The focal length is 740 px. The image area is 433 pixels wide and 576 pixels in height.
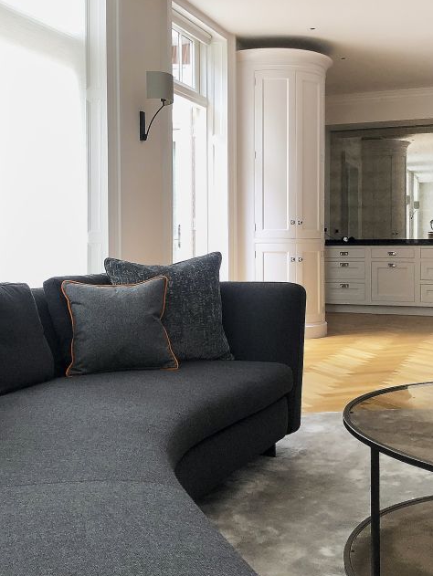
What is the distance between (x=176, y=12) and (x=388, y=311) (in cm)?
484

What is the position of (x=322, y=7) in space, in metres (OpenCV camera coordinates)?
(0.83, -2.20, 5.70)

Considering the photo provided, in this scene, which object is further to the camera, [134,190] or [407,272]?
[407,272]

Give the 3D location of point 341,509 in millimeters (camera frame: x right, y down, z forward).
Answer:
(421, 747, 2569)

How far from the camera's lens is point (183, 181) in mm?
5894

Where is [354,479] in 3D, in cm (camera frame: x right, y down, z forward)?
(53, 73, 289)

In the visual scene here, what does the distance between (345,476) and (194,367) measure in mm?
722

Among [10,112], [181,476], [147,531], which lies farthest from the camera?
[10,112]

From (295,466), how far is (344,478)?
0.73ft

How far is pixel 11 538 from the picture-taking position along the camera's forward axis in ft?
4.10

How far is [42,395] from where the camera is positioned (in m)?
2.39

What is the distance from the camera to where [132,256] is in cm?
474

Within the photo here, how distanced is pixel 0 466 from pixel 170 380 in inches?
40.2

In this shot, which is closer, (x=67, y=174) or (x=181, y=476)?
(x=181, y=476)

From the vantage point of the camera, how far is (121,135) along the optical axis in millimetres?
4526

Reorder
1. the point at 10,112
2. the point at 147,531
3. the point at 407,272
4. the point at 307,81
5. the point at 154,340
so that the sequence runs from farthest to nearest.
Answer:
the point at 407,272, the point at 307,81, the point at 10,112, the point at 154,340, the point at 147,531

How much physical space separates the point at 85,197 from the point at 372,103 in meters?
5.50

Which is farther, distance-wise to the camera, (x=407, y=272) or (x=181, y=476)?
(x=407, y=272)

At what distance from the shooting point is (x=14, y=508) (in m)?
1.39

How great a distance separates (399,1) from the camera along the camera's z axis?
18.1 feet

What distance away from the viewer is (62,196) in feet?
13.6

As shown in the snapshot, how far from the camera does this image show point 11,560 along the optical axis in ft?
3.81

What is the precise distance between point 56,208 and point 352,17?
10.7 ft
